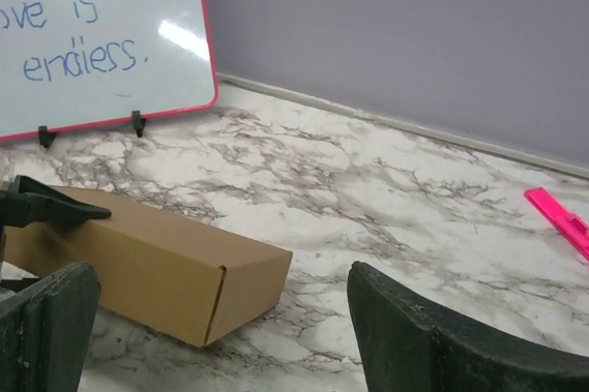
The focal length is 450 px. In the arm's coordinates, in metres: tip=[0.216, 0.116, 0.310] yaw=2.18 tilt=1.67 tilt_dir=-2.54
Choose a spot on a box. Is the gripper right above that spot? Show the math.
Box: at (193, 278)
Going straight down, the gripper lands: below the image
Offset right in the image ≈ -0.038 m
Offset up in the image ≈ 0.112 m
Image right, in the arm's axes = (cos(yaw), sin(yaw)) = (cos(2.18), sin(2.18)) = (-0.572, 0.820)
Image up, in the arm's axes = (-sin(yaw), cos(yaw)) = (-0.820, -0.572)
Move = offset right × image right + offset up × image up = -0.038 × (-0.572, 0.820) + 0.112 × (-0.820, -0.572) = (-0.070, -0.095) m
Target = tip + move = (0.216, 0.116) + (-0.070, -0.095) = (0.146, 0.021) m
Length of the move = √((-0.070)² + (-0.095)²) = 0.118 m
Lined up (within 0.02 m)? 0.118 ≥ 0.02, so no
